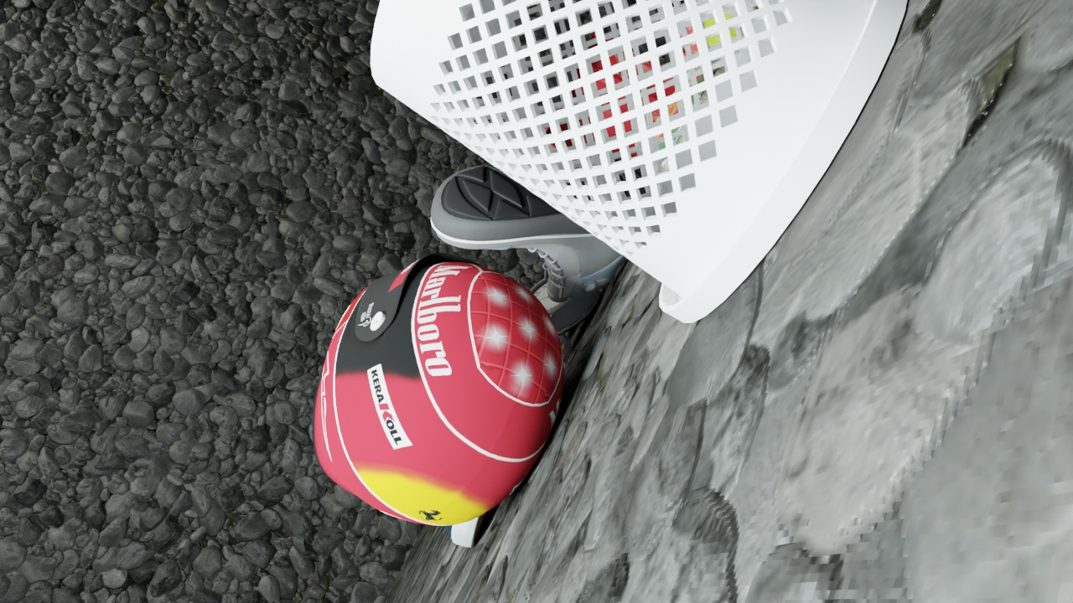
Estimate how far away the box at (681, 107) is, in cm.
74.0
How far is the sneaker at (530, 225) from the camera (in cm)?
75.9
